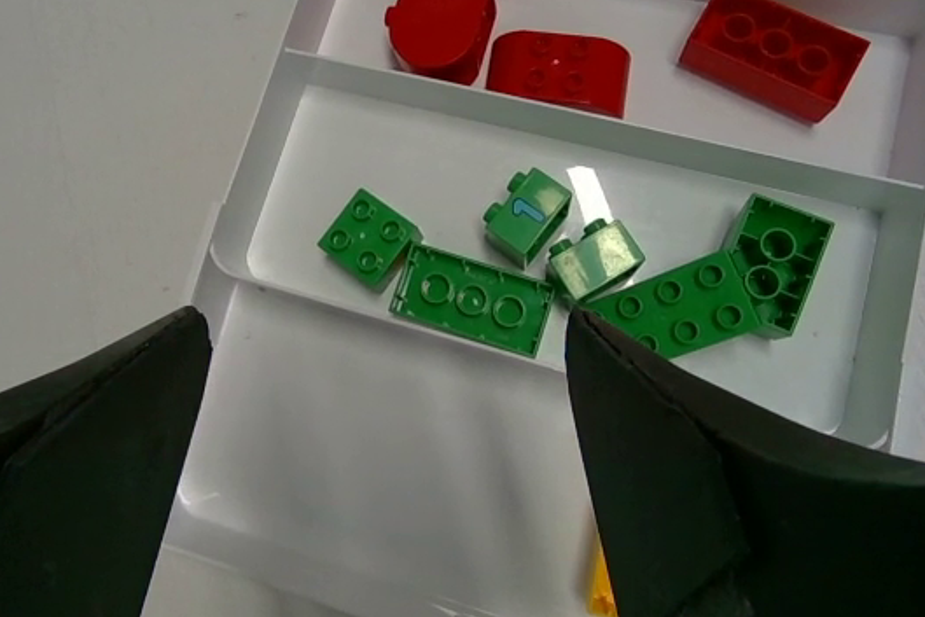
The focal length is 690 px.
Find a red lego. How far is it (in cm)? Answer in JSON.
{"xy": [782, 56], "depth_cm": 27.7}
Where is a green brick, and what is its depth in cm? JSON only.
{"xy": [471, 299], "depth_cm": 28.9}
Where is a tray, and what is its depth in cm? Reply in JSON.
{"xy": [385, 465], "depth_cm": 29.1}
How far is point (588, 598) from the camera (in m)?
0.252
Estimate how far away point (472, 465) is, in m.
0.285
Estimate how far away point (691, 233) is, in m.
0.289
